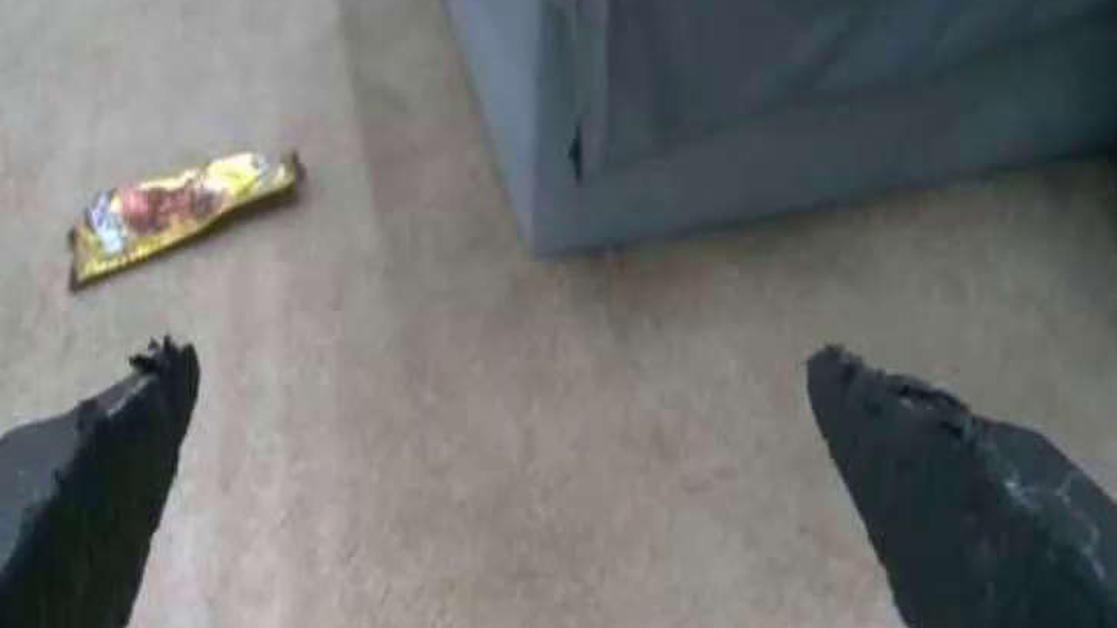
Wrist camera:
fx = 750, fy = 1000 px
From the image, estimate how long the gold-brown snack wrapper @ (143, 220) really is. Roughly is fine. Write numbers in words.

twenty centimetres

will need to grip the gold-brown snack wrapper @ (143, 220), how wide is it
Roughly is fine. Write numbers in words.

six centimetres

